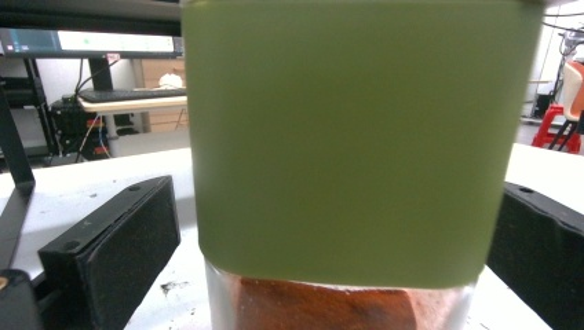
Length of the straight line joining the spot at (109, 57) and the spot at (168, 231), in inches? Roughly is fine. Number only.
58
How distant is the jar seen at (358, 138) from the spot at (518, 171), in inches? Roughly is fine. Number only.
15
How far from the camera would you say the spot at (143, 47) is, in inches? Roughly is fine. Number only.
52
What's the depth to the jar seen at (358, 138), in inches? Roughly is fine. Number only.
2
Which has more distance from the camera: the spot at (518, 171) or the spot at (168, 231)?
spot at (518, 171)
